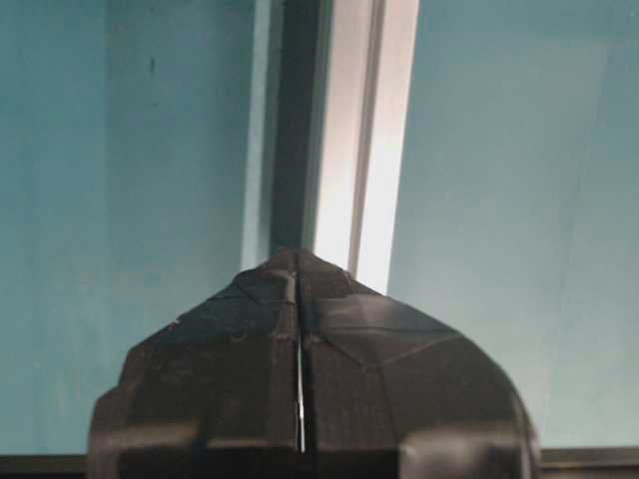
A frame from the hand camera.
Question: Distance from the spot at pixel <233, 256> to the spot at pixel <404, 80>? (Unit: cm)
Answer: 12.2 cm.

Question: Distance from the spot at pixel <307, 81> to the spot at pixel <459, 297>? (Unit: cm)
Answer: 13.1 cm.

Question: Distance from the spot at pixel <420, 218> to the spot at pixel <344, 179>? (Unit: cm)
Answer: 8.1 cm.

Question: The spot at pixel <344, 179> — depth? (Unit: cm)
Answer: 23.7 cm.

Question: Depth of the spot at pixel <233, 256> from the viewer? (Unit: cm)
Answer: 30.2 cm.

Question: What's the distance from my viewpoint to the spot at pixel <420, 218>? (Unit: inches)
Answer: 12.1 in.

